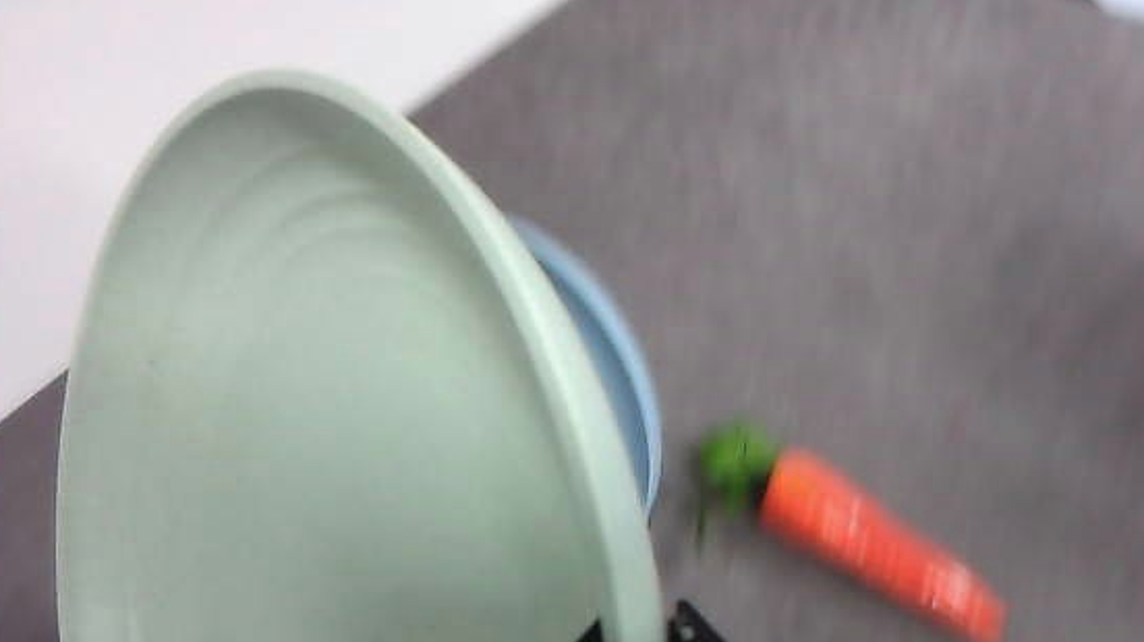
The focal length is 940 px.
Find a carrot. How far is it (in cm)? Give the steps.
Pixel: (807, 504)
Endpoints: (701, 444), (1003, 609)
Size in the image = √((1003 − 701)² + (609 − 444)²) = 344 px
Real size ≈ 18.0 cm
Distance from the camera = focal length × real size ÷ size in the image = 940 × 18.0 ÷ 344 = 49.2 cm
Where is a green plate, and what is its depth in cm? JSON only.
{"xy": [351, 510], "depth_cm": 17.9}
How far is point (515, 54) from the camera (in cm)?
82.4
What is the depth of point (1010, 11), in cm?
76.9
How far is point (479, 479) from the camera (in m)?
0.16
